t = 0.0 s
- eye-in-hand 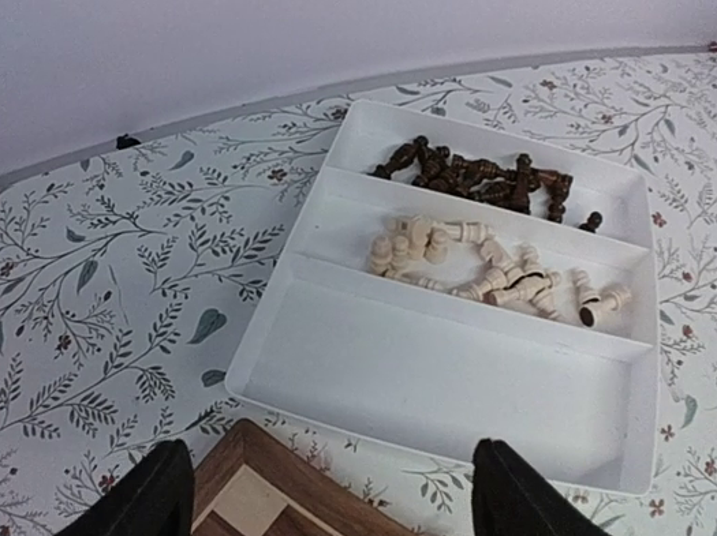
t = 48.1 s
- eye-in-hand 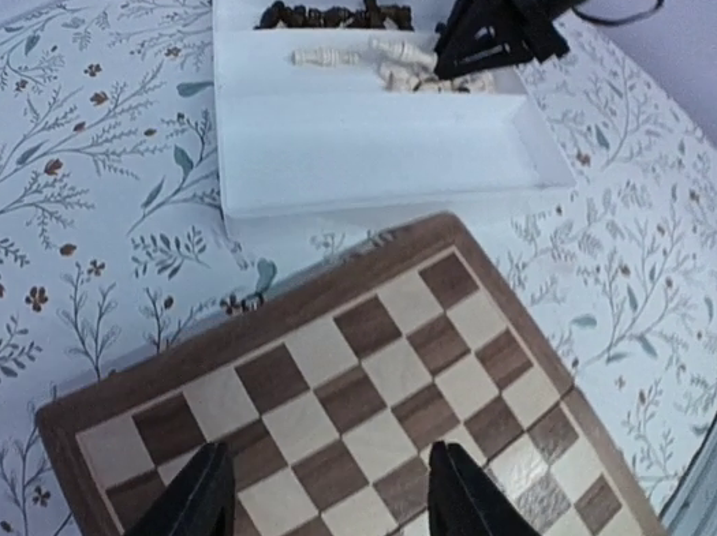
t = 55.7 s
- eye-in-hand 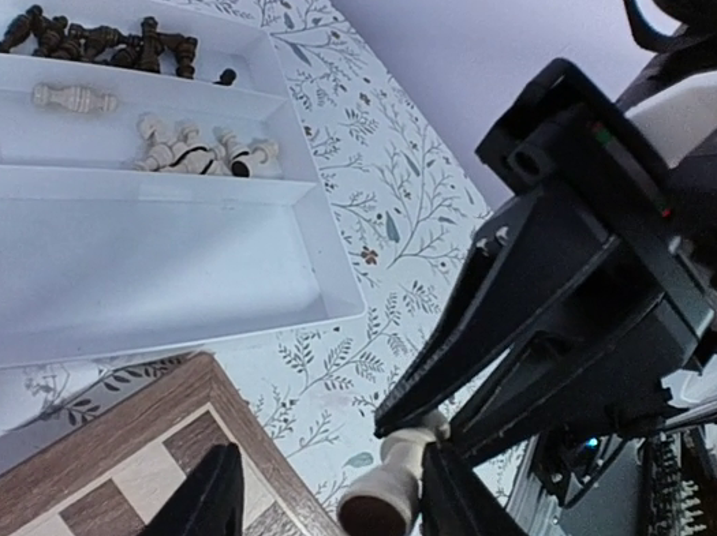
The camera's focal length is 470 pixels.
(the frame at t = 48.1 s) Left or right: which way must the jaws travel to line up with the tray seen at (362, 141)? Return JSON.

{"value": "right"}

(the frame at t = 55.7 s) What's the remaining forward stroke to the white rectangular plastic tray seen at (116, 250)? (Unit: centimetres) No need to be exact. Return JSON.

{"value_cm": 16}

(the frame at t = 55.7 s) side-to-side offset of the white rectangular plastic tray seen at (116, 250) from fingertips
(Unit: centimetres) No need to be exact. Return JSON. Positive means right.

{"right_cm": -12}

